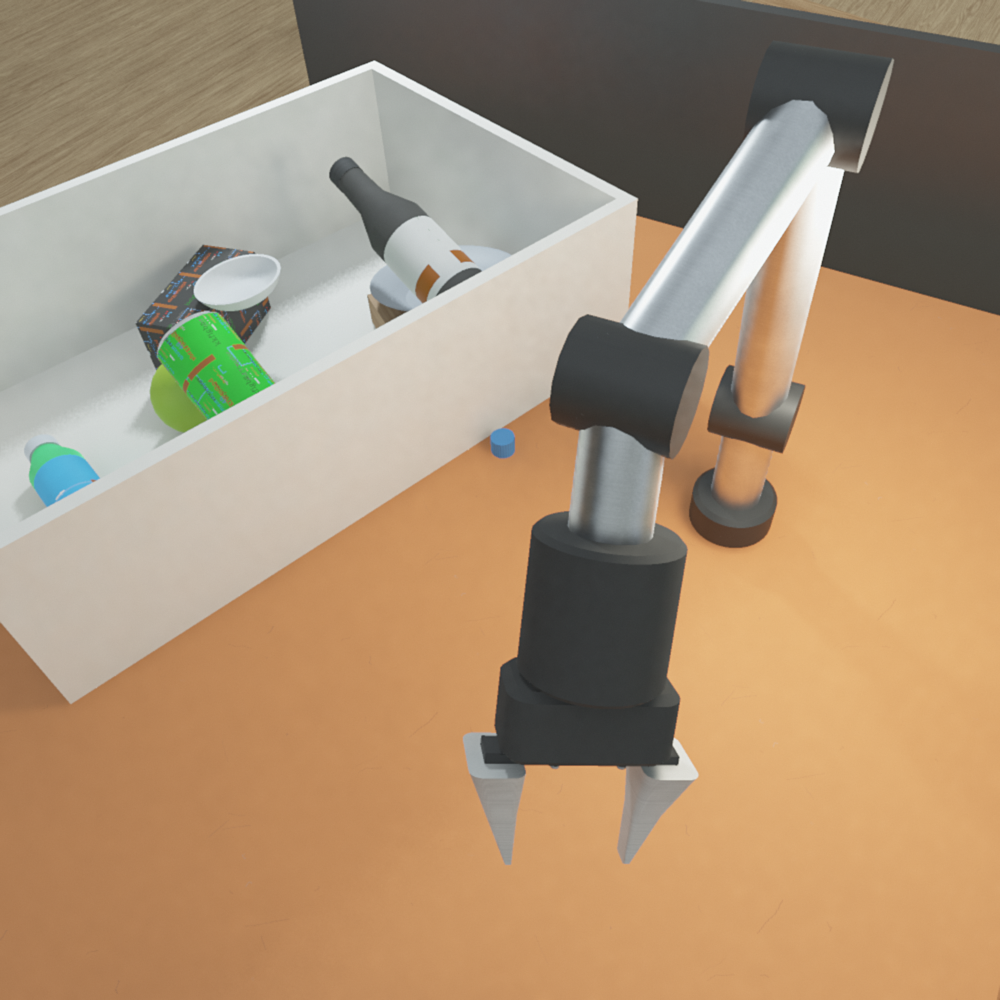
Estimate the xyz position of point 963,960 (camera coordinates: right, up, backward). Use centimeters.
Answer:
(28.0, -27.8, -53.7)

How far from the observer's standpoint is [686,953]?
546 mm

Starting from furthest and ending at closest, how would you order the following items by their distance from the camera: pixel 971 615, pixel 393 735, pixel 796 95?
pixel 971 615 → pixel 393 735 → pixel 796 95

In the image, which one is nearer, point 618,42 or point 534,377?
point 534,377

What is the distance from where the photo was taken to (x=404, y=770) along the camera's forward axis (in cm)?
63.0

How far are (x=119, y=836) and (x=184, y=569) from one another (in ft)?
0.624

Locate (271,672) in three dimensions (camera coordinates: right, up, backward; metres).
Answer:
(-0.176, -0.133, -0.687)

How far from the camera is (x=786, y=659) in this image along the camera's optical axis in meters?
0.675

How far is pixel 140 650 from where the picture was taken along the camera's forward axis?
692 millimetres

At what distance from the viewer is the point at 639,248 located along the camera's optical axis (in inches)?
40.61

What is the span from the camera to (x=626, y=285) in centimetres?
85.2

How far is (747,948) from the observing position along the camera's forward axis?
0.547 meters

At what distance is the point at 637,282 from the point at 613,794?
587mm

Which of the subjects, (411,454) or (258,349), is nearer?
(411,454)

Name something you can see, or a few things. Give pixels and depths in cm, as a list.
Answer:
- cap (502,443): 81.2 cm

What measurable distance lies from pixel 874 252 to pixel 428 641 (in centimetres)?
76.6

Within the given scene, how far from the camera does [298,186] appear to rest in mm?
1003

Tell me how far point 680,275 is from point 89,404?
69.3 centimetres
